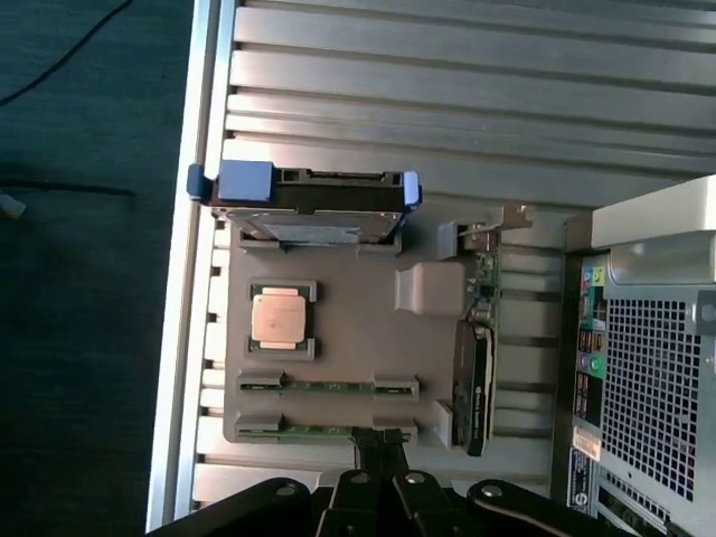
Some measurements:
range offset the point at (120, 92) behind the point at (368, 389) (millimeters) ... 881
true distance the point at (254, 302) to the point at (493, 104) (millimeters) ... 273
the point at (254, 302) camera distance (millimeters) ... 357
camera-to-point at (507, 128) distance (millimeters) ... 394
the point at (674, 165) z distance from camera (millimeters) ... 396
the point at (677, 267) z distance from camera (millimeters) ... 263
